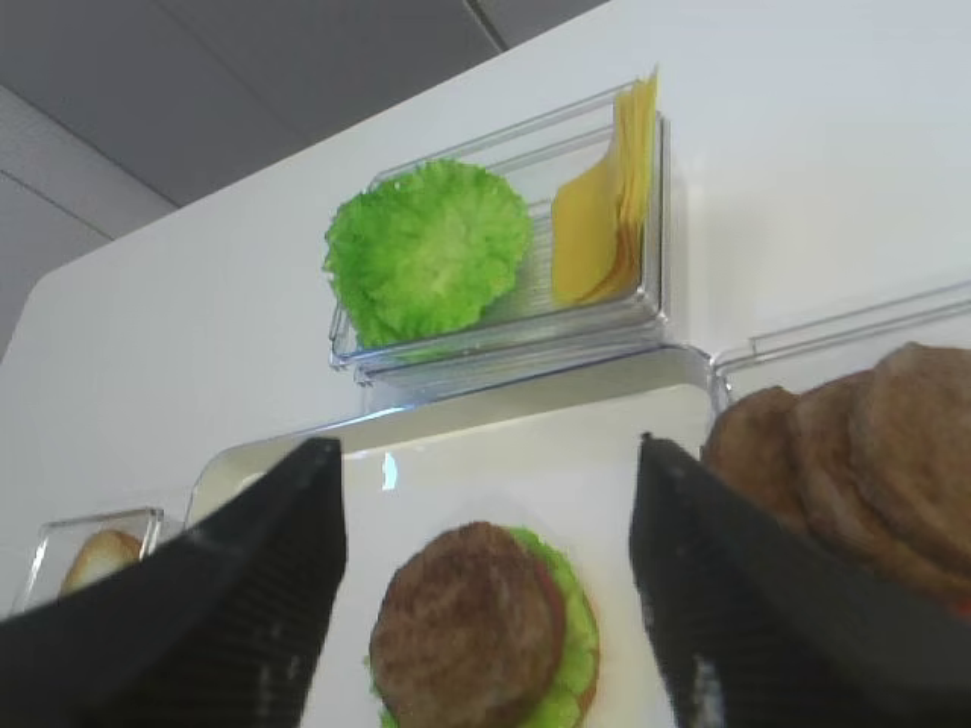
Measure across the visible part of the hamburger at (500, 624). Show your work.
Real span ≈ 10.4 cm
Opposite edges: (375, 624), (595, 624)
Span in the image = 595 − 375 = 220 px
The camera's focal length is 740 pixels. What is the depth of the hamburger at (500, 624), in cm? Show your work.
Depth = focal length × real span ÷ span in the image = 740 × 10.4 ÷ 220 = 35.0 cm
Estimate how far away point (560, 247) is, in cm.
42.1
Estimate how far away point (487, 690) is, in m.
0.31
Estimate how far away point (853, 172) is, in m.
0.38
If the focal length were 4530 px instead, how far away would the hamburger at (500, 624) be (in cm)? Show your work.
Depth = focal length × real span ÷ span in the image = 4530 × 10.4 ÷ 220 = 214.1 cm
